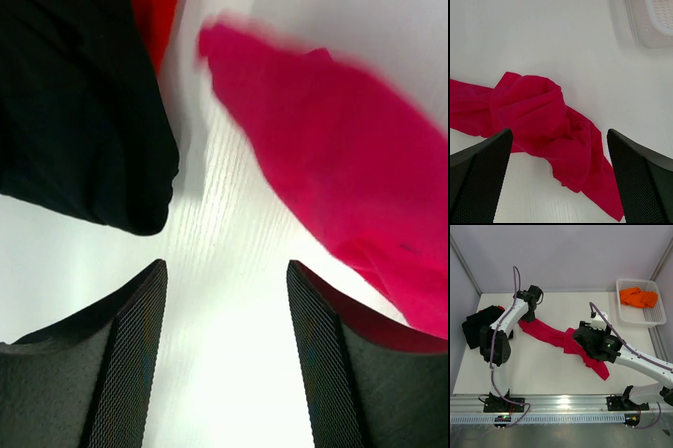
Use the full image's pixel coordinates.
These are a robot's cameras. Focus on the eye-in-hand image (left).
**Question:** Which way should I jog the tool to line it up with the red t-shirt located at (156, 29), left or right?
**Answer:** Left, that's it.

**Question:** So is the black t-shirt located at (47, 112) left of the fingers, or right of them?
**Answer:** For the black t-shirt located at (47, 112), it's left.

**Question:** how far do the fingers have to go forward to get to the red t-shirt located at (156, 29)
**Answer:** 15.7 cm forward.

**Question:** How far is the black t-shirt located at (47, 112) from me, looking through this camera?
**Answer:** Maybe 20.6 cm.

